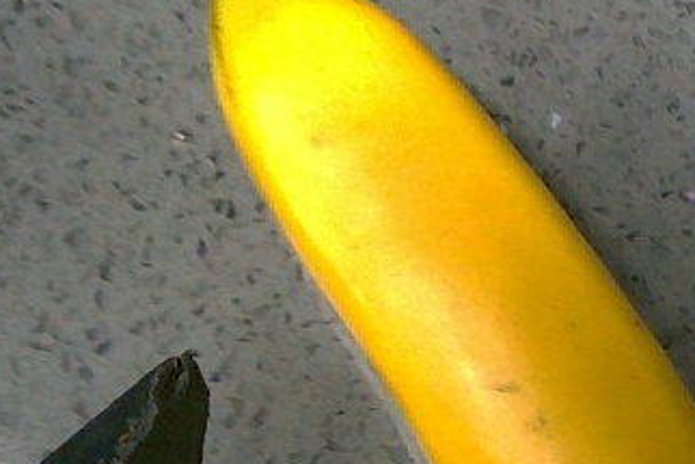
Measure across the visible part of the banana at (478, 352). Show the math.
Real span ≈ 3.3 cm
Endpoints: (394, 399), (612, 279)
Apparent span = √((612 − 394)² + (399 − 279)²) = 249 px
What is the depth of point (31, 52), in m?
0.150
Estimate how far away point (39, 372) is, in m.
0.134
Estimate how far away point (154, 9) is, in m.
0.154
